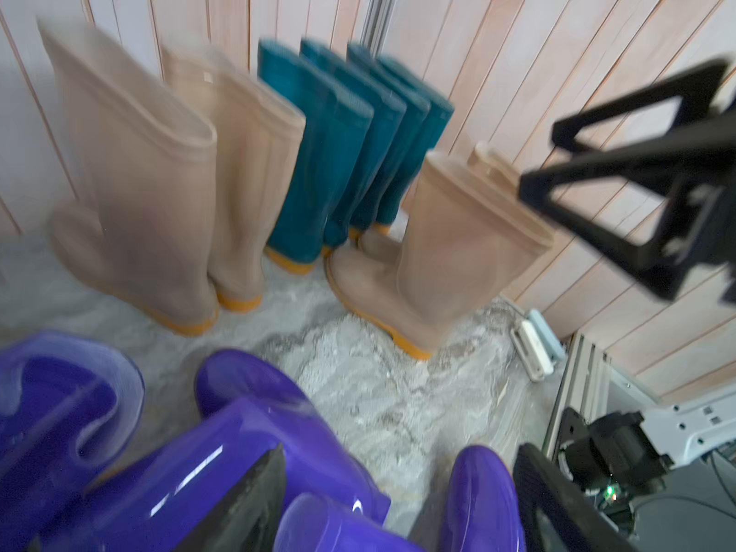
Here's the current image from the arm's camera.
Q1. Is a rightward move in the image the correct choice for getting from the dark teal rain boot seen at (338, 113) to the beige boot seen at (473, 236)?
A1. yes

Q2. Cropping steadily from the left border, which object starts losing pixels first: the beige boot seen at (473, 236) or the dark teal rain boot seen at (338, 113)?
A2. the dark teal rain boot

